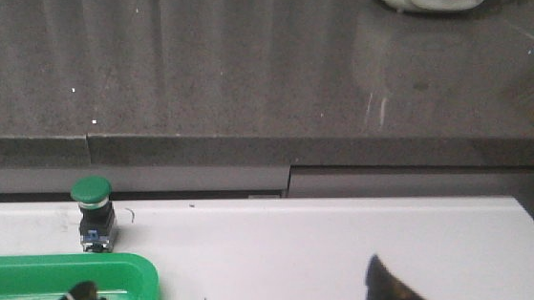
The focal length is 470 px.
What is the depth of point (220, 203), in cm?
56.2
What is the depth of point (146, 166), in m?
0.538
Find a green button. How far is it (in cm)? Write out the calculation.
Position in the image: (91, 189)
Edge pixels: (72, 189), (111, 189)
Span in the image = 111 − 72 = 39 px
Actual span ≈ 3.7 cm
Depth = focal length × actual span ÷ span in the image = 470 × 3.7 ÷ 39 = 44.6 cm
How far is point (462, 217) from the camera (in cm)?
55.5
